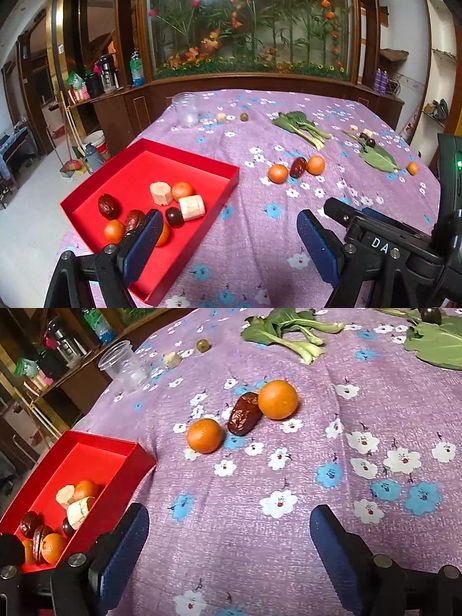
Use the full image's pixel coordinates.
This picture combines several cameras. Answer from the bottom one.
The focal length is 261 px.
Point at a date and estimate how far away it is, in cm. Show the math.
Pixel: (244, 408)
Edge pixels: (234, 435), (257, 394)
Span in pixels = √((257 − 234)² + (435 − 394)²) = 47 px
Physical span ≈ 4.5 cm
Depth = focal length × physical span / span in pixels = 261 × 4.5 / 47 = 25.0 cm
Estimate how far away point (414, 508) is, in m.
0.127
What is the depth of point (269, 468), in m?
0.205
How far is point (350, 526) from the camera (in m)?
0.141
